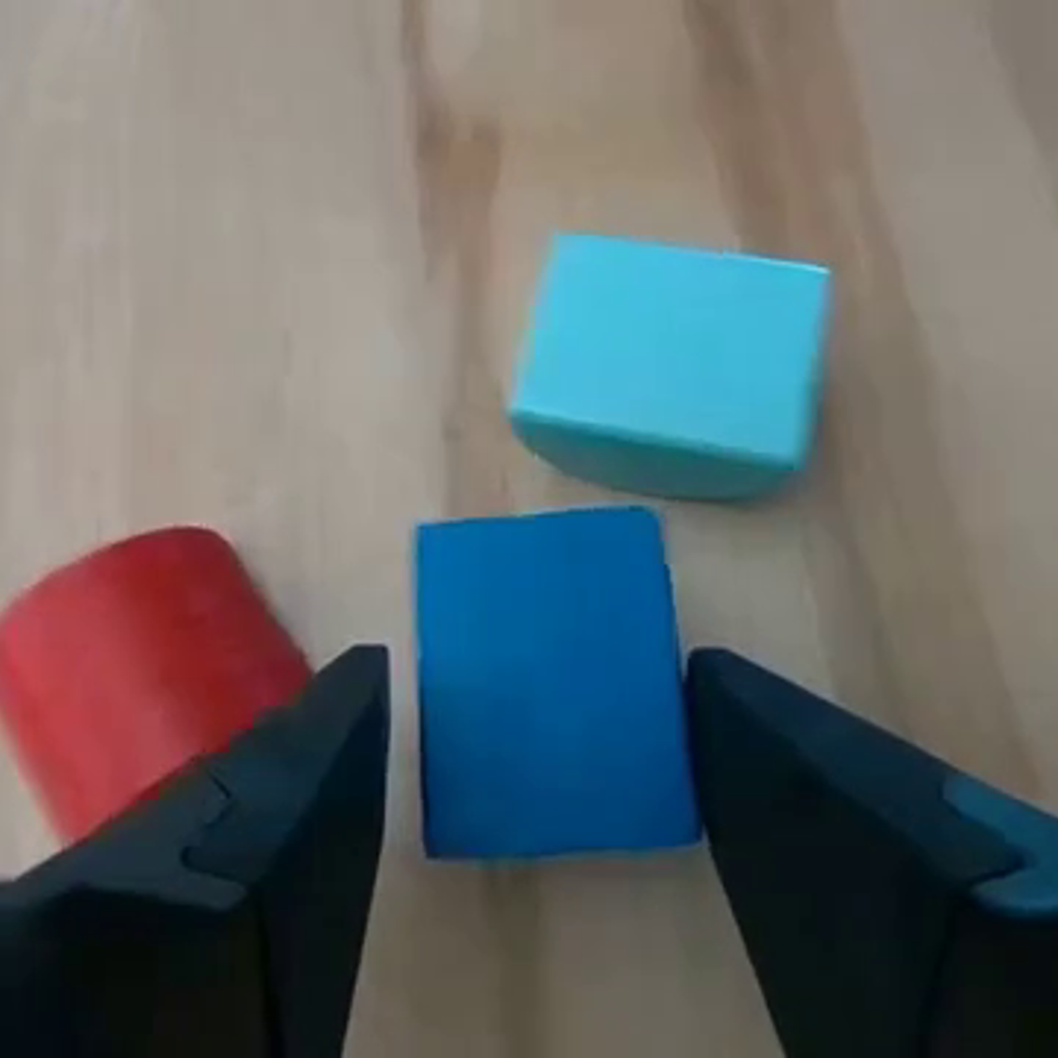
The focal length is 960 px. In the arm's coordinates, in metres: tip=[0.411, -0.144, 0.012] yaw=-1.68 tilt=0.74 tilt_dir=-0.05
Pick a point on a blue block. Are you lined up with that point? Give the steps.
Blue block: at (551, 683)
Where the gripper would land if lowered straight down: (537, 705)
Error right in the image ≈ 0.002 m
Error up in the image ≈ 0.001 m
Image right, in the arm's axes = (cos(yaw), sin(yaw)) = (cos(-1.68), sin(-1.68)) = (-0.109, -0.994)
Image up, in the arm's axes = (-sin(yaw), cos(yaw)) = (0.994, -0.109)
Move = error right × image right + error up × image up = 0.002 × (-0.109, -0.994) + 0.001 × (0.994, -0.109) = (0.001, -0.002) m
Target = tip + move = (0.411, -0.144) + (0.001, -0.002) = (0.412, -0.146) m
Distance to move = √(0.001² + (-0.002)²) = 0.002 m
Lined up (within 0.02 m)? 0.002 < 0.02, so yes
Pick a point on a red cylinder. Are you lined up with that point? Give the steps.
Red cylinder: at (130, 668)
Where the gripper would land if lowered straight down: (537, 705)
Error right in the image ≈ -0.047 m
Error up in the image ≈ 0.004 m
Image right, in the arm's axes = (cos(yaw), sin(yaw)) = (cos(-1.68), sin(-1.68)) = (-0.109, -0.994)
Image up, in the arm's axes = (-sin(yaw), cos(yaw)) = (0.994, -0.109)
Move = error right × image right + error up × image up = -0.047 × (-0.109, -0.994) + 0.004 × (0.994, -0.109) = (0.009, 0.046) m
Target = tip + move = (0.411, -0.144) + (0.009, 0.046) = (0.420, -0.098) m
Distance to move = √(0.009² + 0.046²) = 0.047 m
Lined up (within 0.02 m)? 0.047 ≥ 0.02, so no
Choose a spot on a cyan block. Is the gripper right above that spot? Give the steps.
Cyan block: at (668, 360)
Where the gripper would land if lowered straight down: (537, 705)
Error right in the image ≈ 0.018 m
Error up in the image ≈ 0.041 m
Image right, in the arm's axes = (cos(yaw), sin(yaw)) = (cos(-1.68), sin(-1.68)) = (-0.109, -0.994)
Image up, in the arm's axes = (-sin(yaw), cos(yaw)) = (0.994, -0.109)
Move = error right × image right + error up × image up = 0.018 × (-0.109, -0.994) + 0.041 × (0.994, -0.109) = (0.039, -0.022) m
Target = tip + move = (0.411, -0.144) + (0.039, -0.022) = (0.450, -0.166) m
Distance to move = √(0.039² + (-0.022)²) = 0.045 m
Lined up (within 0.02 m)? 0.045 ≥ 0.02, so no
